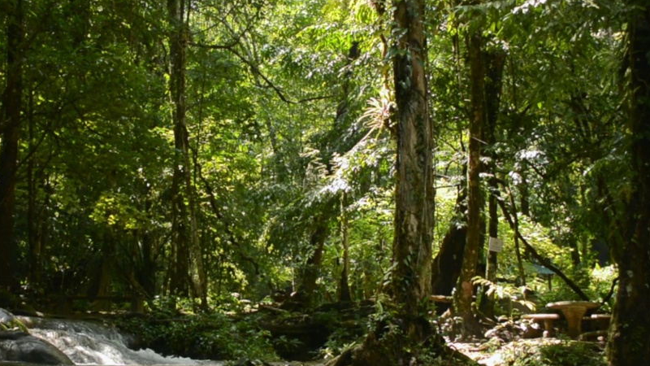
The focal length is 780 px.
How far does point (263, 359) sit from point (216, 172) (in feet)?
21.3

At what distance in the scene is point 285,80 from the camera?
20.8m

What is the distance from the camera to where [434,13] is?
1193 cm

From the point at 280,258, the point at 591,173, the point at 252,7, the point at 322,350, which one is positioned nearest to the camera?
the point at 591,173

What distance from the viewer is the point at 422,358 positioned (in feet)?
30.4

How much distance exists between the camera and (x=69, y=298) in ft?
49.9

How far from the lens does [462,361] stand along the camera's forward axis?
9.48m

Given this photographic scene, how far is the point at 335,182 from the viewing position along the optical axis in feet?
44.1

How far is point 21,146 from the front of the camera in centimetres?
1607

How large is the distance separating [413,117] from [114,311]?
26.2 ft

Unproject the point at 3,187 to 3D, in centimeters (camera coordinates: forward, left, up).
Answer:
(1457, 621, -8)

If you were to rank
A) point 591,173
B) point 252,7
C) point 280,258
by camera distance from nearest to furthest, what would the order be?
point 591,173 → point 252,7 → point 280,258

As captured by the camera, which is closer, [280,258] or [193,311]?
[193,311]

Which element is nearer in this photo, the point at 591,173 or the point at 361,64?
the point at 591,173

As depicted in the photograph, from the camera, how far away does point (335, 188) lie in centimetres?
1334

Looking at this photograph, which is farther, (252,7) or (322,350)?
(252,7)

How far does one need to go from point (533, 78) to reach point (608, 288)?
33.6ft

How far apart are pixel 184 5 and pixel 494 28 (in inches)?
324

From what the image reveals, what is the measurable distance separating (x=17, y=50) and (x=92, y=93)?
157 cm

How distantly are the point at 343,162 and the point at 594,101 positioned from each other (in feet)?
13.5

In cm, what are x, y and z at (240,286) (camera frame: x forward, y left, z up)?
(2003, 218, -268)

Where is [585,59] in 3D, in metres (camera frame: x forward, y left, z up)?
(11.77, -3.77, 1.79)

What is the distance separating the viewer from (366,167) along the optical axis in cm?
1363
